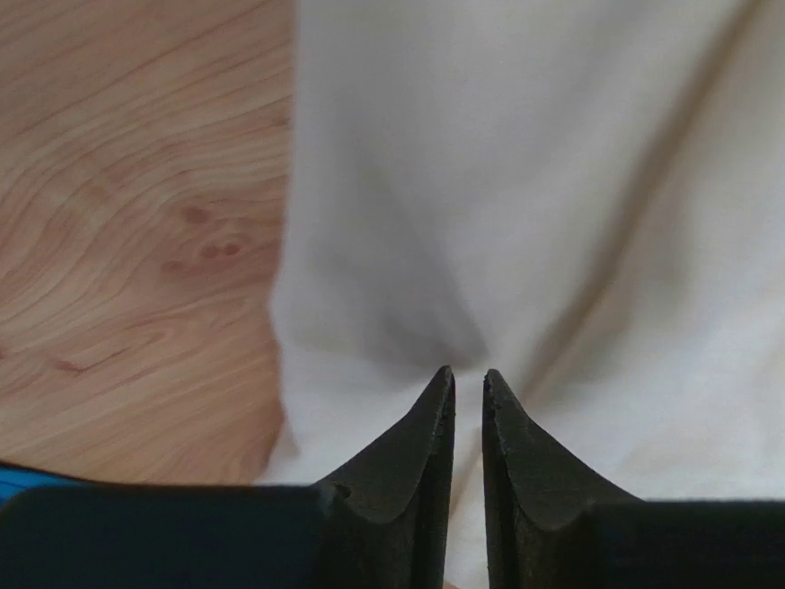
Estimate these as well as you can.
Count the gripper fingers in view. There are two gripper fingers in view.
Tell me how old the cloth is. The photo can't show how old the cloth is.
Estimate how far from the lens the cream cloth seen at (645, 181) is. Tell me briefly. Depth: 12.8 centimeters.
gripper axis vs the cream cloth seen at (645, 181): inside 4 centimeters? nope
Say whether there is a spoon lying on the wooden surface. No, there is no spoon visible on the wooden surface.
